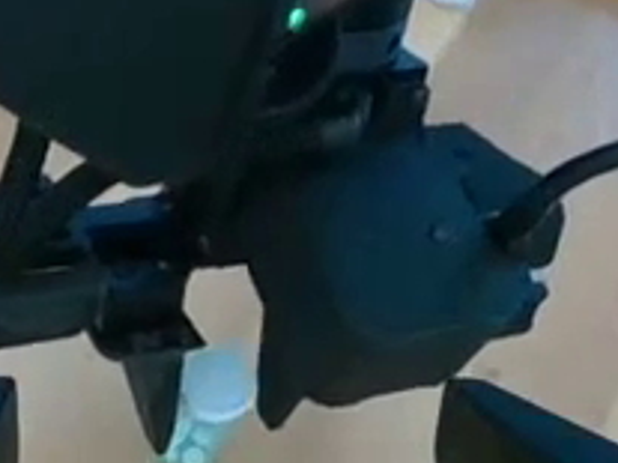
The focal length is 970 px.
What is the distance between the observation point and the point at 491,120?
1.669 feet

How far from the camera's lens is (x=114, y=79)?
0.539 ft

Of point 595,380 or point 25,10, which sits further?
point 595,380

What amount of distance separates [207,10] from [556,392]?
1.025ft

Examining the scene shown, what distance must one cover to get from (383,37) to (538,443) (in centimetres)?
16.3

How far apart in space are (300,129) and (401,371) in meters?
0.061

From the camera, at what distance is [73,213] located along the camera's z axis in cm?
23.0

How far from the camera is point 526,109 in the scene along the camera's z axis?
1.706 ft

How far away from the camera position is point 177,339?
270 mm

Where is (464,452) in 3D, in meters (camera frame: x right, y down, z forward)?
(0.015, 0.022, 0.100)

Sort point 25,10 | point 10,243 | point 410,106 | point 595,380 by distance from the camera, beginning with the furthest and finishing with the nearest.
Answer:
1. point 595,380
2. point 410,106
3. point 10,243
4. point 25,10

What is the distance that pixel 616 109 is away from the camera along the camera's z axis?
539mm

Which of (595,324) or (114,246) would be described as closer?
(114,246)

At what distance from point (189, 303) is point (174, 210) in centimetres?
14.1

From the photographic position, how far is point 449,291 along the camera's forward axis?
0.740 ft

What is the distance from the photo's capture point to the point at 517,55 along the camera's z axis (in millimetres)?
543

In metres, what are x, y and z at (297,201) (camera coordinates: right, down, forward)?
(-0.004, -0.007, 0.236)

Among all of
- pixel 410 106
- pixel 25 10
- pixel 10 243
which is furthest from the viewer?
pixel 410 106

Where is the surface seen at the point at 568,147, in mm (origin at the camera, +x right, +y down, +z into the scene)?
(126, -41, 512)

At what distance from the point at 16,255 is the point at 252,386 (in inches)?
4.56

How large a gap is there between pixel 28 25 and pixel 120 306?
0.105 m

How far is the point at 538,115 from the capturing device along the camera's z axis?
52.1cm

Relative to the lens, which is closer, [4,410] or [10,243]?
[4,410]
